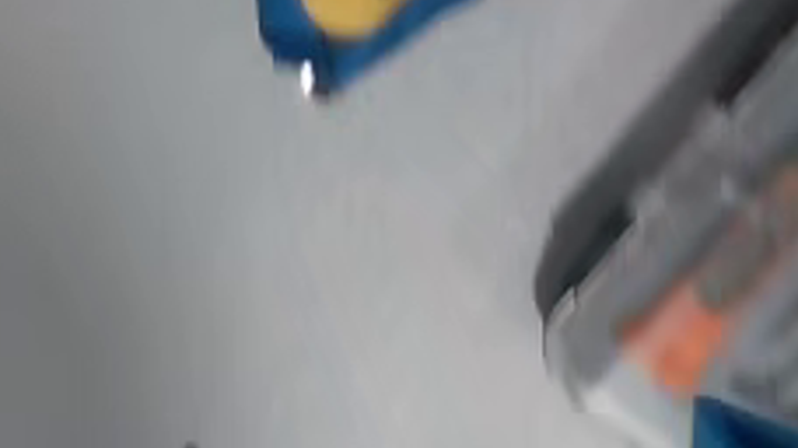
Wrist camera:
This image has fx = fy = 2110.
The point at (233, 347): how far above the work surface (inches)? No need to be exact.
0
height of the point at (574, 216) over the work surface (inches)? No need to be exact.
0
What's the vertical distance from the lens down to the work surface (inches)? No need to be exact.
15
